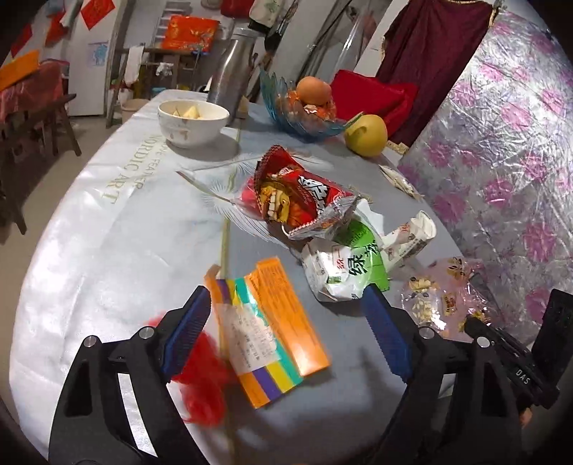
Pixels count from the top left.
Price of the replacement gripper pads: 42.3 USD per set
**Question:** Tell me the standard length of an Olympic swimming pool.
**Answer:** 50 metres

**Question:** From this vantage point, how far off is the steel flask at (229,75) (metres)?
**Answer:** From the lens, the steel flask at (229,75) is about 0.333 metres away.

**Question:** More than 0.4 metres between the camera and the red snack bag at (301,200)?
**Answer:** Nope

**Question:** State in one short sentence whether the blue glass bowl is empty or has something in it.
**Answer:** The blue glass bowl has something in it.

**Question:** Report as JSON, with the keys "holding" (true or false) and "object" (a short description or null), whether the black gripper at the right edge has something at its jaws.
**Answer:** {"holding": true, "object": "crinkly clear and pink plastic packet"}

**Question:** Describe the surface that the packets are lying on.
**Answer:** A table with a shiny, pale grey-white covering

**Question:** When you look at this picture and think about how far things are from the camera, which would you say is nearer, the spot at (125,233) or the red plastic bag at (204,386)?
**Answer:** Of the two, the spot at (125,233) and the red plastic bag at (204,386), the one nearest the camera is the red plastic bag.

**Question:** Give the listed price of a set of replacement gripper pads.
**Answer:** 42.3 USD per set

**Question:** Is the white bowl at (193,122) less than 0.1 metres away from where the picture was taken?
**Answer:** Nope

